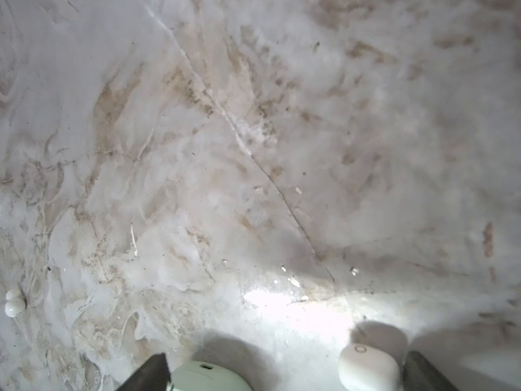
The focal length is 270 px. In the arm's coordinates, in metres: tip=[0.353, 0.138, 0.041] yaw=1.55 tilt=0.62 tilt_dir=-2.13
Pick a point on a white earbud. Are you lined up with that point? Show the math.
White earbud: at (369, 371)
Where the gripper would land if it went straight down: (314, 330)
Gap right in the picture ≈ 0.025 m
Gap up in the picture ≈ 0.000 m
Picture right, in the arm's axes = (cos(yaw), sin(yaw)) = (cos(1.55), sin(1.55)) = (0.021, 1.000)
Picture up, in the arm's axes = (-sin(yaw), cos(yaw)) = (-1.000, 0.021)
Move = gap right × picture right + gap up × picture up = 0.025 × (0.021, 1.000) + 0.000 × (-1.000, 0.021) = (0.001, 0.025) m
Target = tip + move = (0.353, 0.138) + (0.001, 0.025) = (0.354, 0.163) m
Length of the move = √(0.001² + 0.025²) = 0.025 m
Lined up (within 0.02 m)? 0.025 ≥ 0.02, so no
